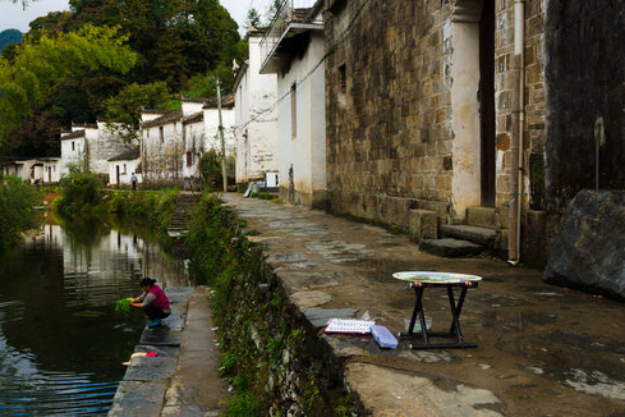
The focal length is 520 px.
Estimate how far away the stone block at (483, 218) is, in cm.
602.0
